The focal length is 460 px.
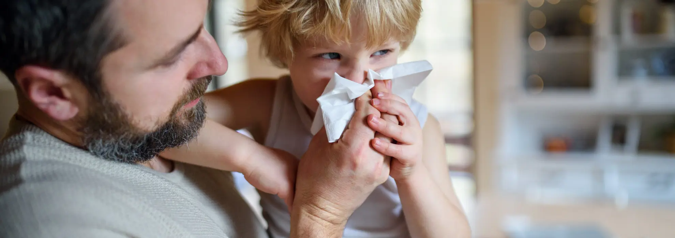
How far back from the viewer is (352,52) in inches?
31.2

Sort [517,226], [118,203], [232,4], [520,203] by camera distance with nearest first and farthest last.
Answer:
[118,203], [517,226], [520,203], [232,4]

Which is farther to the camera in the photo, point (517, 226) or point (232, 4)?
point (232, 4)

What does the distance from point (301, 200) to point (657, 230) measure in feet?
8.47

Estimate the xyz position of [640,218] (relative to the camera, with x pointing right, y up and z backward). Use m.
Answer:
(1.86, -0.61, -2.81)

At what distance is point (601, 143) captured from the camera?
3686 mm

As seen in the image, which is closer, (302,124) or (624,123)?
(302,124)

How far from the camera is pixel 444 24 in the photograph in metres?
4.61

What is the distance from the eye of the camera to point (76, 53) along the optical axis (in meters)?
0.57

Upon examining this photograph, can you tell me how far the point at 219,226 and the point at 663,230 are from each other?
8.89 feet

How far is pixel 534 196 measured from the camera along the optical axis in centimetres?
361

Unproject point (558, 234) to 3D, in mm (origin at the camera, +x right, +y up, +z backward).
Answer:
(990, -521, -2057)

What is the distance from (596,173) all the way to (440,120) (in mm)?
1713

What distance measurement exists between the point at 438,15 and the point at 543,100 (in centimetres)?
147

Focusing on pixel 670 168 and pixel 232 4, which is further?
pixel 232 4

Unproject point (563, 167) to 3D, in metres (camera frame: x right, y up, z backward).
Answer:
(1.79, -0.39, -3.63)

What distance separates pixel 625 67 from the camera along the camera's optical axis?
11.6 ft

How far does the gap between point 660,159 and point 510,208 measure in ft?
4.41

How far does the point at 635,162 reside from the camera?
351 cm

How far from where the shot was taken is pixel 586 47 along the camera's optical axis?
354 cm

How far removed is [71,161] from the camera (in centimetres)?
61

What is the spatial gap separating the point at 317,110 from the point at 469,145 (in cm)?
351

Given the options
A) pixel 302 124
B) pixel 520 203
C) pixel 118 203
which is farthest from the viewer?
pixel 520 203
